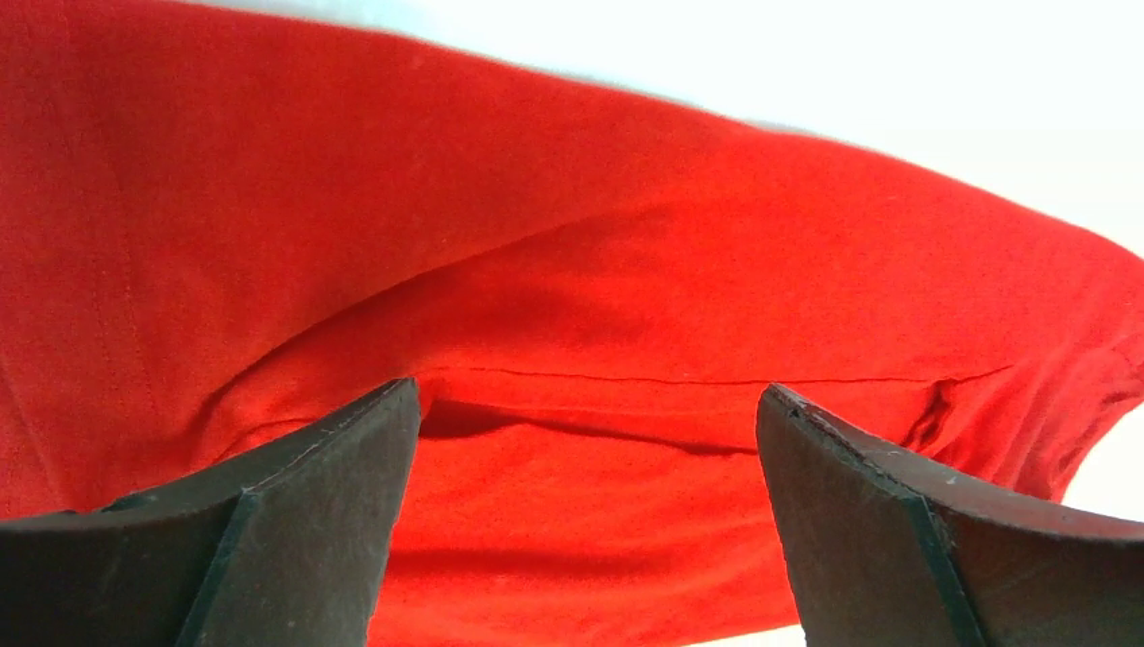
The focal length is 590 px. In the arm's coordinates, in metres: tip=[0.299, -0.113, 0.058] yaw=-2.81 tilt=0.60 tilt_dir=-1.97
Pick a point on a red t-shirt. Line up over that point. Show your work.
Red t-shirt: at (323, 209)
Spot straight below the gripper: (513, 320)
Offset right in the image: about -0.051 m
Offset up in the image: about 0.042 m
Image right, in the arm's axes = (cos(yaw), sin(yaw)) = (cos(-2.81), sin(-2.81)) = (-0.946, -0.326)
Image up, in the arm's axes = (-sin(yaw), cos(yaw)) = (0.326, -0.946)
Move = offset right * image right + offset up * image up = -0.051 * (-0.946, -0.326) + 0.042 * (0.326, -0.946) = (0.062, -0.023) m
Target = tip + move = (0.299, -0.113) + (0.062, -0.023) = (0.361, -0.136) m
Distance to move = sqrt(0.062^2 + (-0.023)^2) = 0.066 m
Lined up to begin with (within 0.02 m)? 0.066 >= 0.02, so no
